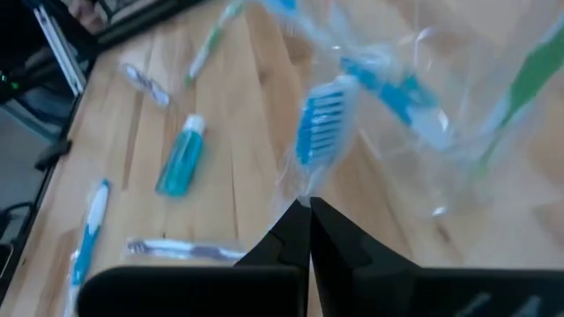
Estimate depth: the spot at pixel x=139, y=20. approximately 55.2 cm
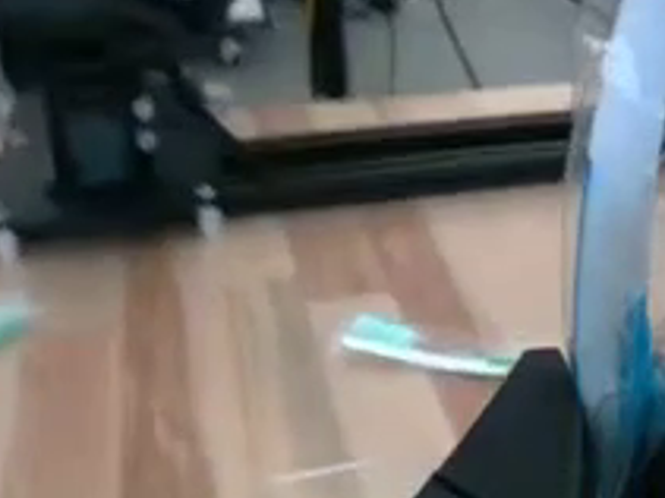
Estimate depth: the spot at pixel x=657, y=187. approximately 8.4 cm
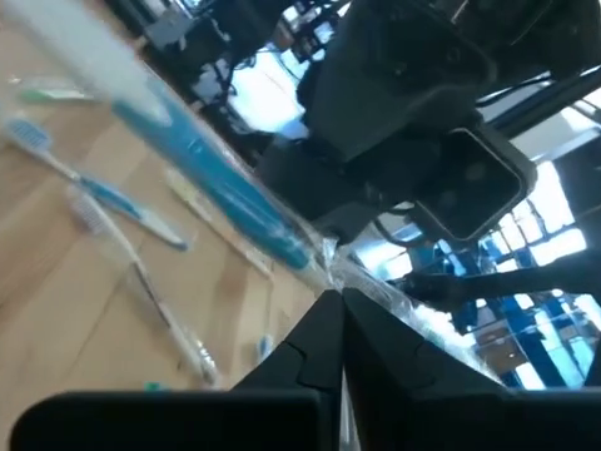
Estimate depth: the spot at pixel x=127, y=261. approximately 34.1 cm
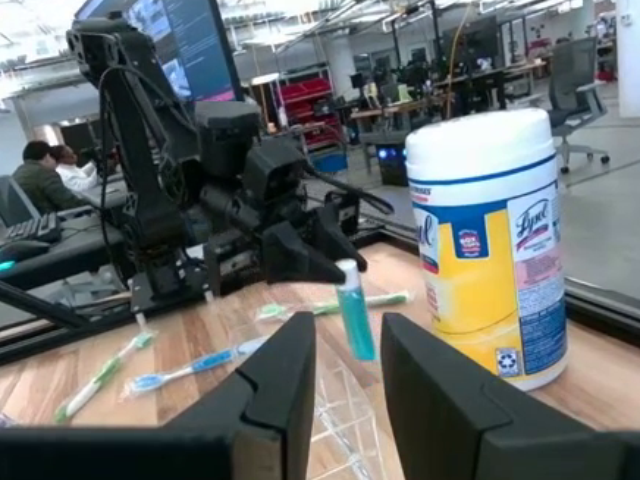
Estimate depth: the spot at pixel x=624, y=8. approximately 543.9 cm
